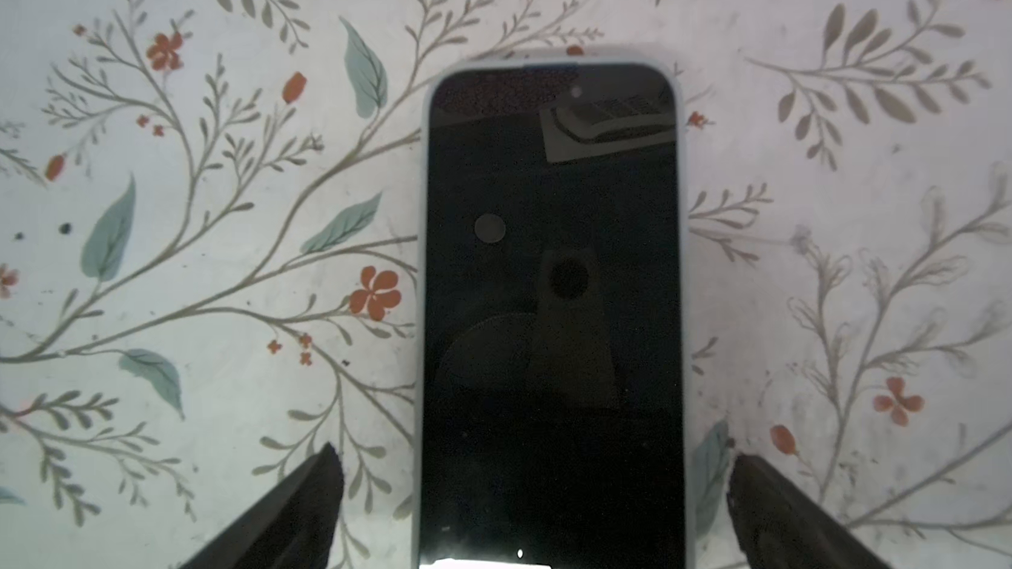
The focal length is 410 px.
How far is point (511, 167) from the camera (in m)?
0.123
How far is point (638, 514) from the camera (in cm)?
11.3
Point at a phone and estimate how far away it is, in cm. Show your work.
Location: (552, 519)
Opposite edges: (422, 339), (682, 339)
Size in the image = 682 - 422 = 260 px
True size ≈ 7.5 cm
Distance from the camera = focal length * true size / size in the image = 410 * 7.5 / 260 = 11.8 cm
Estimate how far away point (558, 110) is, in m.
0.124
